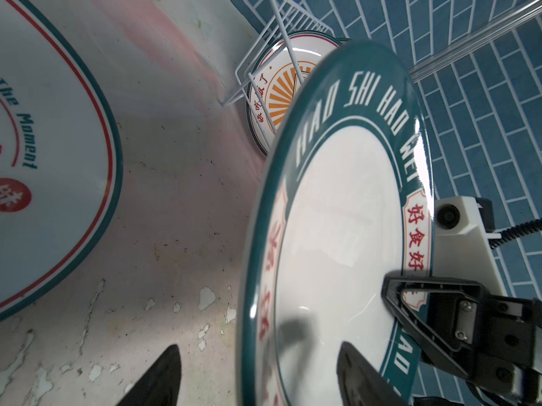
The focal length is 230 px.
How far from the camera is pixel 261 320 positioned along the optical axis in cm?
6.3

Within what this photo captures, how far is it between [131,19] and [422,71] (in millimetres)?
789

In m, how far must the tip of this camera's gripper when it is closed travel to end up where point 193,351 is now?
0.129

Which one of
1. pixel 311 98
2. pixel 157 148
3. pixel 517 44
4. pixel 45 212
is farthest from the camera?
pixel 517 44

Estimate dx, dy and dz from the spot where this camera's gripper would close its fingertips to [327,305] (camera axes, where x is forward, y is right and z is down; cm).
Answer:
(3.1, 3.6, -0.7)

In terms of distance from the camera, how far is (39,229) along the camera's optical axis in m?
0.127

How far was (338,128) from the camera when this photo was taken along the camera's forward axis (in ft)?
0.350

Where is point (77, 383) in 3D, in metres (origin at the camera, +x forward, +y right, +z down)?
(0.122, -0.117, 0.101)

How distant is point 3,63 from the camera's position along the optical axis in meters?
0.142

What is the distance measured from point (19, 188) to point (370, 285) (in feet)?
0.746

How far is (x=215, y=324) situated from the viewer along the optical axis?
21.0cm

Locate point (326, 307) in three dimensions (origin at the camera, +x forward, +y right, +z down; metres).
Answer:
(0.120, 0.029, 0.053)

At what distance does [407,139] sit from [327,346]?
0.138 meters

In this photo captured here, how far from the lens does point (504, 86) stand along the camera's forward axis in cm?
64.5

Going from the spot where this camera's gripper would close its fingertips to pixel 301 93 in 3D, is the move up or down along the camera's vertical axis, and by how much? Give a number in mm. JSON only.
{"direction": "up", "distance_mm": 90}

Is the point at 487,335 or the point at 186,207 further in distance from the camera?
the point at 186,207

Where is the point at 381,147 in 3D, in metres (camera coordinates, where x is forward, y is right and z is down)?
(0.148, 0.067, -0.031)

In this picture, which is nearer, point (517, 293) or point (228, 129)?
point (228, 129)

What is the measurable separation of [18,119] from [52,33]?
66 millimetres

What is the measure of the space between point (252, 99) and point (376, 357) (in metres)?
0.304

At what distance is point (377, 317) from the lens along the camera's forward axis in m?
0.158

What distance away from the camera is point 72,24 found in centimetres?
18.7

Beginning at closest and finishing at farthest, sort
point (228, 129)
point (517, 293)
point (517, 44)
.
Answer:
point (228, 129) → point (517, 293) → point (517, 44)

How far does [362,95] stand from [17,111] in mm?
204

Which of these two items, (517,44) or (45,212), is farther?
(517,44)

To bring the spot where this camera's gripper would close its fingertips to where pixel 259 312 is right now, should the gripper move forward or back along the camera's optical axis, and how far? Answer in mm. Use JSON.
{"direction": "back", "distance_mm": 29}

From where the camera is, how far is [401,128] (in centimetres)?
15.7
